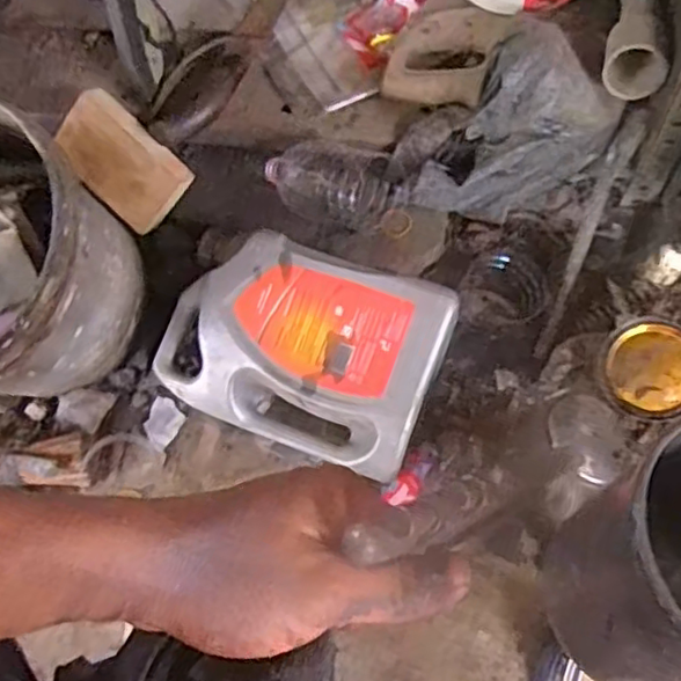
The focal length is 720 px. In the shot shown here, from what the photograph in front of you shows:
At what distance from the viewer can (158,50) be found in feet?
2.71

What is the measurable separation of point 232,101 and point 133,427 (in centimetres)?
38.2

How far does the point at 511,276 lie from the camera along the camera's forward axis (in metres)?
0.77

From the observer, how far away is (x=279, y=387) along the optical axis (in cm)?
70.0

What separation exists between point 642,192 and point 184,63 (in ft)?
1.74

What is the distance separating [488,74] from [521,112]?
66 millimetres

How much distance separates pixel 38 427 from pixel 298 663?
1.955 feet

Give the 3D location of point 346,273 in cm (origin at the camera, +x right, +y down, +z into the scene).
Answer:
(0.6, -6.5, 70.5)

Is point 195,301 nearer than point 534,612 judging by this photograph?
No

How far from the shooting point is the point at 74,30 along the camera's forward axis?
893 mm

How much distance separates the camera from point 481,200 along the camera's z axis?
781 mm

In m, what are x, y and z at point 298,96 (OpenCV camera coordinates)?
(-0.048, -0.275, 0.816)

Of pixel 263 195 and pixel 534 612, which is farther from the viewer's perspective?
pixel 263 195

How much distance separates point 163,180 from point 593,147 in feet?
1.48

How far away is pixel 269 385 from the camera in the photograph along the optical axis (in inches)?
27.82

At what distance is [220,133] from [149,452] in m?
0.36

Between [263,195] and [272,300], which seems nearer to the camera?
[272,300]

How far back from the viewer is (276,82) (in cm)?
82.1

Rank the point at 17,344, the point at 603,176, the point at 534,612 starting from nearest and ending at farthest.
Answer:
the point at 17,344, the point at 534,612, the point at 603,176

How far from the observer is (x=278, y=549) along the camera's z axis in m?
0.27

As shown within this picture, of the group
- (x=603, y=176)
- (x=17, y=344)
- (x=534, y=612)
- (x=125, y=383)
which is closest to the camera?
(x=17, y=344)

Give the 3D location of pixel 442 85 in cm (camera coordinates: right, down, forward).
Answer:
(10.8, -26.8, 75.8)

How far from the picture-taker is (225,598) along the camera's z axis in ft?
0.86
